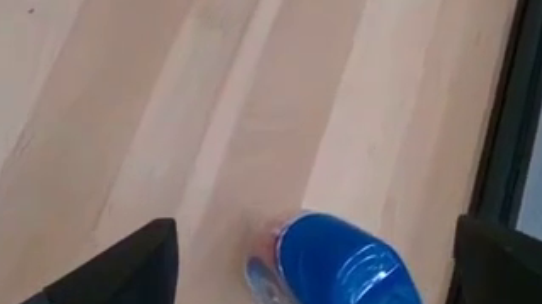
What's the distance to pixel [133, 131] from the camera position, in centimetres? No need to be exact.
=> roughly 27 centimetres
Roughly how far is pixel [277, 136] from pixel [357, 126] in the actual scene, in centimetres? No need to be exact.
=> roughly 5 centimetres
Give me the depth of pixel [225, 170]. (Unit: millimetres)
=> roughly 279 millimetres
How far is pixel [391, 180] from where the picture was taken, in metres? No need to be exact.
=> roughly 0.31 metres
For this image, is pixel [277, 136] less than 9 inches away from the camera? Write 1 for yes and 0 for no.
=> 0
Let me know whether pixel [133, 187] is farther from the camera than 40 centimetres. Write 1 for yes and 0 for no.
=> 0
